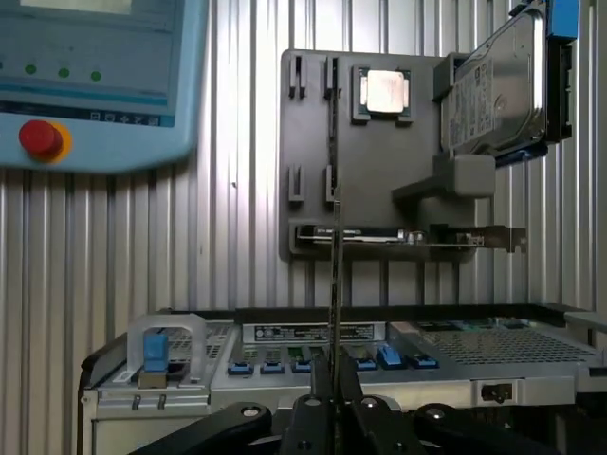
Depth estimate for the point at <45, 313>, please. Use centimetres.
36.3 cm from the camera.

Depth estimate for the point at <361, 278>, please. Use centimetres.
39.5 cm from the camera.

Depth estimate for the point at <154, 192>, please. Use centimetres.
37.9 cm from the camera.

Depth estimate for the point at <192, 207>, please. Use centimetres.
38.0 cm from the camera.

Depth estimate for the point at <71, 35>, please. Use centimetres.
34.0 cm from the camera.

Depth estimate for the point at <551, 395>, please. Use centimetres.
22.9 cm from the camera.

